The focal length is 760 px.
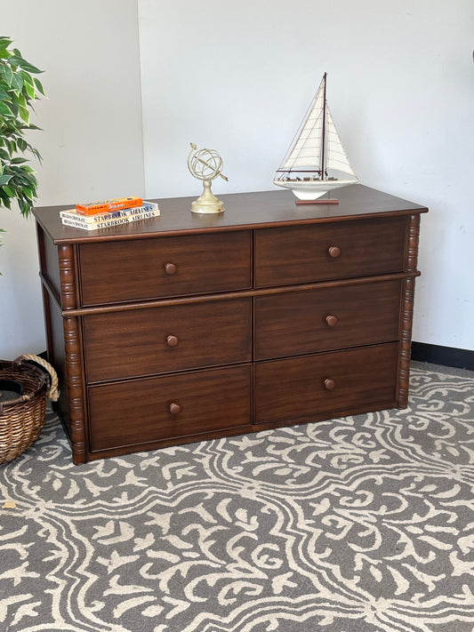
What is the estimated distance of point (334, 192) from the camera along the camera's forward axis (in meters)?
2.77

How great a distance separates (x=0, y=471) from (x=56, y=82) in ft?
4.76

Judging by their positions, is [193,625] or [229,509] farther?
[229,509]

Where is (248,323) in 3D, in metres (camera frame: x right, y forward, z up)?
(0.04, 2.46, -0.02)

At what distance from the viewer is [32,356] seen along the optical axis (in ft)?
8.20

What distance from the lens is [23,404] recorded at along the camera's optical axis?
2.31m

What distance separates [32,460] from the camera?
7.84 feet

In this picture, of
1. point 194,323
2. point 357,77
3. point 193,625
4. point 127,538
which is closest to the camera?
point 193,625

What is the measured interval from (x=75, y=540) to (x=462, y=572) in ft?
3.24

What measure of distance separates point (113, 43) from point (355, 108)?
39.3 inches

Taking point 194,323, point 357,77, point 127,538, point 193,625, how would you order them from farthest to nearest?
point 357,77, point 194,323, point 127,538, point 193,625

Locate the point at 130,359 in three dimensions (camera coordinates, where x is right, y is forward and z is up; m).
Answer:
(-0.33, 2.35, -0.13)

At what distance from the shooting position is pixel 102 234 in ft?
7.22

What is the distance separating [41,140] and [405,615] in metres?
2.05

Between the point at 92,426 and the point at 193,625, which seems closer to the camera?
the point at 193,625

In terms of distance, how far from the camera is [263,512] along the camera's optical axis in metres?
2.13

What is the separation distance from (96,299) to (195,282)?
0.31 m

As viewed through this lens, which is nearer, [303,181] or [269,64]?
[303,181]

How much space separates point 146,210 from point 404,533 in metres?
1.22

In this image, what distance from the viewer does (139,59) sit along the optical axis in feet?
10.5

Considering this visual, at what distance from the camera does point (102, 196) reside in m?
3.14

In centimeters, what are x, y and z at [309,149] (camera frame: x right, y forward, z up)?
(25, 260, 57)

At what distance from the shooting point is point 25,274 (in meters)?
2.89
